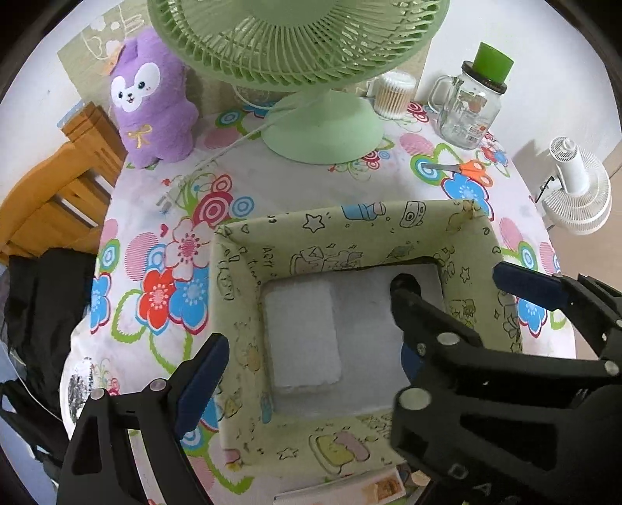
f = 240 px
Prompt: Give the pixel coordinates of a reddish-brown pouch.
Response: I don't see the reddish-brown pouch anywhere in the frame.

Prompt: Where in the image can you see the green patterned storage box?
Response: (350, 222)

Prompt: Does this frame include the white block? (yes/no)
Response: yes

